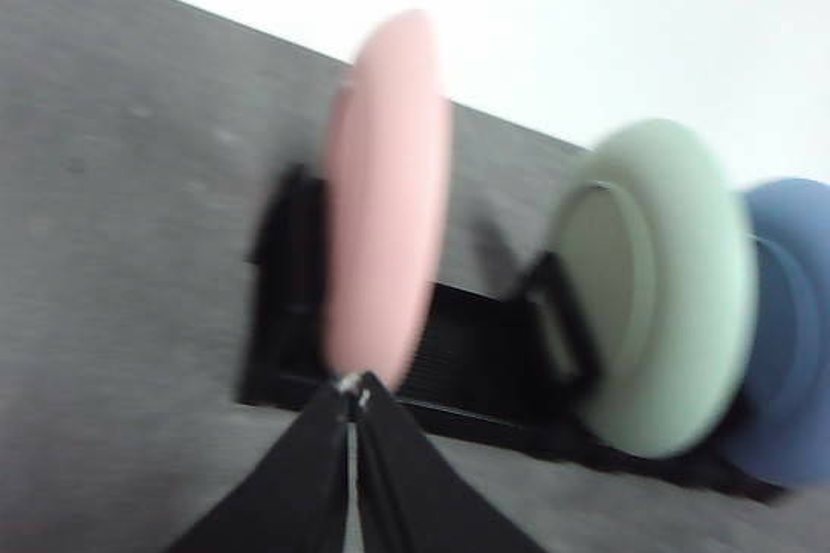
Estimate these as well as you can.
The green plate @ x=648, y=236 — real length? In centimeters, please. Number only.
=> 17.5
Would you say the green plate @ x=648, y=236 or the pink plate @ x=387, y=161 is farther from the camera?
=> green plate
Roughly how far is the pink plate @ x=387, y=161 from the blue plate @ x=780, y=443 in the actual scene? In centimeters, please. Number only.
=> 31.9
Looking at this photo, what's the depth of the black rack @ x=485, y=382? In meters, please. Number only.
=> 0.457
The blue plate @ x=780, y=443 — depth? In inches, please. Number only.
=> 16.4
